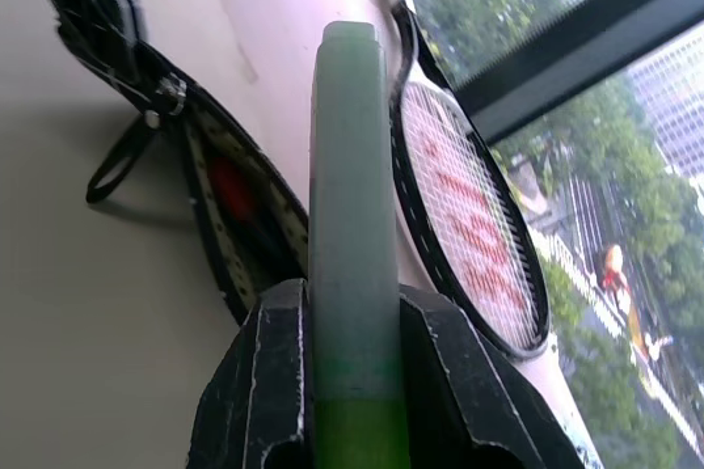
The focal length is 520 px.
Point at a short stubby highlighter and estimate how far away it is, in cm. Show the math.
Location: (353, 256)
Endpoints: (308, 294), (397, 287)
Size in the image = √((397 − 308)² + (294 − 287)²) = 89 px
Real size ≈ 1.5 cm
Depth = focal length × real size ÷ size in the image = 520 × 1.5 ÷ 89 = 8.8 cm
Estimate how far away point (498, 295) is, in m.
0.460
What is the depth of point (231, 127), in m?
0.222
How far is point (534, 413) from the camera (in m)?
0.061
